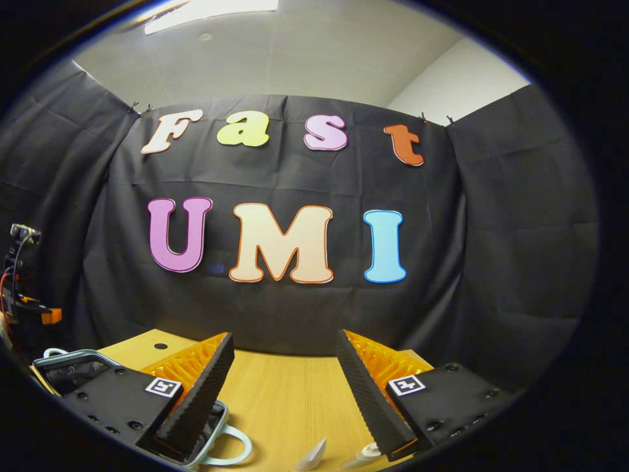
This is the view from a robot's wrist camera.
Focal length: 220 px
Find the distance between the surface at (243, 284) and the camera. (in centimetres) Just the number. Answer: 69.3
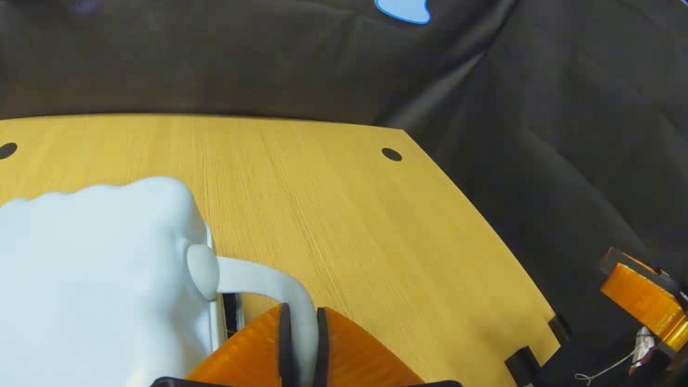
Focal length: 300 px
Find the distance between the surface at (207, 283) and the camera. (in centimetres) Just the number. Answer: 13.2
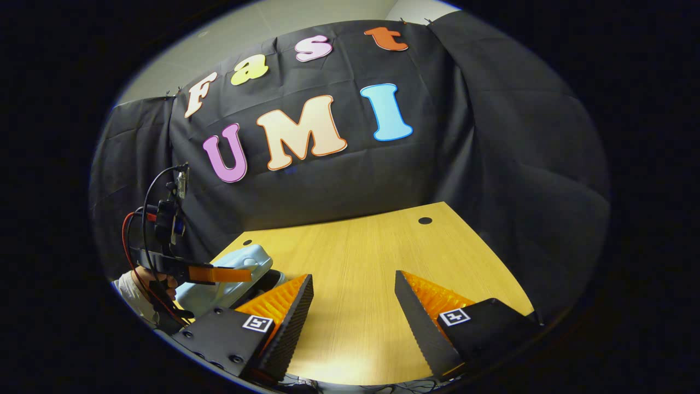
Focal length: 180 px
Find the distance between the surface at (439, 126) and the camera. (in centimetres) Just the number. Answer: 66.9
